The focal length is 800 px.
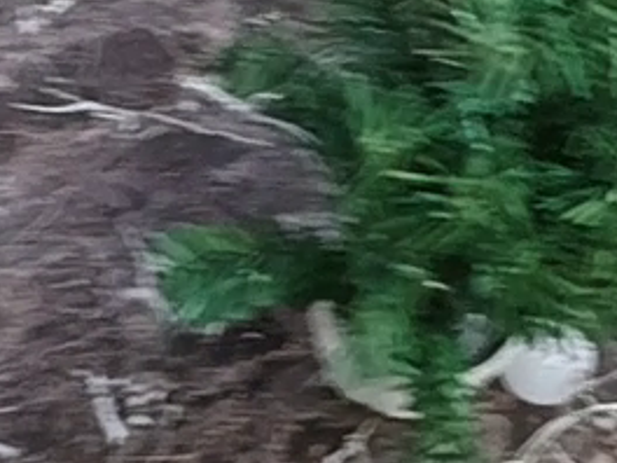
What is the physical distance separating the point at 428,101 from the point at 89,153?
31.4 centimetres

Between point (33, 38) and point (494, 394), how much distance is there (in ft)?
1.265

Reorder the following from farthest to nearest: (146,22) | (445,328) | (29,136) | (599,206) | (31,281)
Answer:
(146,22), (29,136), (31,281), (445,328), (599,206)

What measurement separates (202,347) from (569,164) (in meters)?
0.253

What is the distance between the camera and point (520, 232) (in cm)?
21.5

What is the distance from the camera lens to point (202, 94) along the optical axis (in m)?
0.518

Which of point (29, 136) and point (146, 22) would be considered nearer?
point (29, 136)

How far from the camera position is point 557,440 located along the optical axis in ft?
1.337

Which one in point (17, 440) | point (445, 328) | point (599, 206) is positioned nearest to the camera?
point (599, 206)

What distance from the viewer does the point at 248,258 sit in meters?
0.298

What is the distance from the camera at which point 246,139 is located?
501 mm

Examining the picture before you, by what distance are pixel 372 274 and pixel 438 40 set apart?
78 mm

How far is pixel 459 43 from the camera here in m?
0.201

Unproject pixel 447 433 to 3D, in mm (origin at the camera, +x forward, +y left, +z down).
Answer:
(287, -51, 75)

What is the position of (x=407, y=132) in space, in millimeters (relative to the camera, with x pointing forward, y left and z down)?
(213, -26, -27)

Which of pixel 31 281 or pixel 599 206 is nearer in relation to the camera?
pixel 599 206

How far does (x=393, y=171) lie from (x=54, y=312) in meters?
0.263

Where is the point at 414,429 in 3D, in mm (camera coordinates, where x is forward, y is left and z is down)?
(403, -54, 102)

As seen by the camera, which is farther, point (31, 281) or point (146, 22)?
point (146, 22)

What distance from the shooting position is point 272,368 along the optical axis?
414 mm

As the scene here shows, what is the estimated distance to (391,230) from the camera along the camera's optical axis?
0.230 metres

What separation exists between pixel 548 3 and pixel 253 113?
1.096 feet

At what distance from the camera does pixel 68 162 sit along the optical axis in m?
0.475
